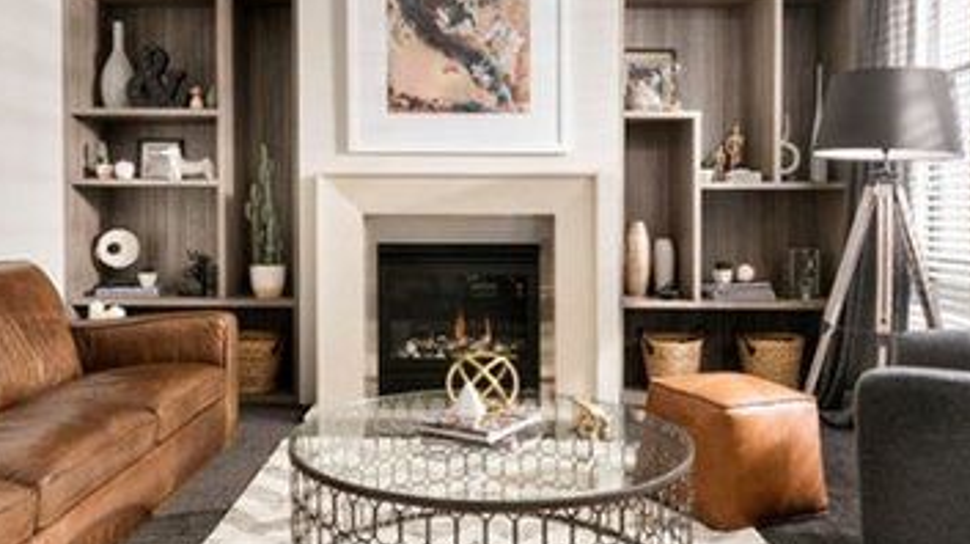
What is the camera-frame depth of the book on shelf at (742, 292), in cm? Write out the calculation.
Edge pixels: (709, 292), (774, 292)
Physical size across the line of sight ≈ 32.1 cm
Size in the image = 774 − 709 = 65 px
Focal length ≈ 950 px
Distance = focal length × physical size ÷ size in the image = 950 × 32.1 ÷ 65 = 469.2 cm
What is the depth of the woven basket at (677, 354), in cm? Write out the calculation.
Edge pixels: (643, 357), (703, 357)
Physical size across the line of sight ≈ 28.9 cm
Size in the image = 703 − 643 = 60 px
Distance = focal length × physical size ÷ size in the image = 950 × 28.9 ÷ 60 = 457.6 cm
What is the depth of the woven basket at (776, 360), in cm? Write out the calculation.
Edge pixels: (739, 356), (804, 356)
Physical size across the line of sight ≈ 31.5 cm
Size in the image = 804 − 739 = 65 px
Distance = focal length × physical size ÷ size in the image = 950 × 31.5 ÷ 65 = 460.4 cm
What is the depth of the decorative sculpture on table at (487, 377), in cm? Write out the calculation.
Edge pixels: (445, 381), (520, 381)
Physical size across the line of sight ≈ 21.6 cm
Size in the image = 520 − 445 = 75 px
Distance = focal length × physical size ÷ size in the image = 950 × 21.6 ÷ 75 = 273.6 cm
